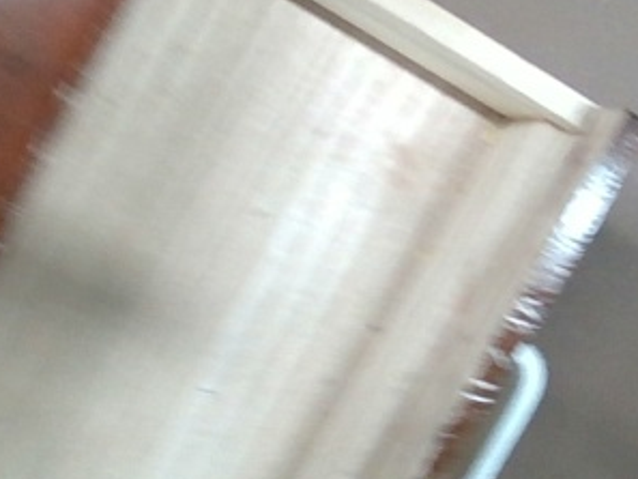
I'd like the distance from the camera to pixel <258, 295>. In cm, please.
It's 31 cm away.

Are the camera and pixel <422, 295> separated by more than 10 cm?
yes

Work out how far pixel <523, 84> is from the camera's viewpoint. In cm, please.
Around 26 cm.

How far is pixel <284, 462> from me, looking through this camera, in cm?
32 cm from the camera.

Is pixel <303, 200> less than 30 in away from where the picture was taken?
yes

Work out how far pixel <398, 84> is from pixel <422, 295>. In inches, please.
approx 3 in

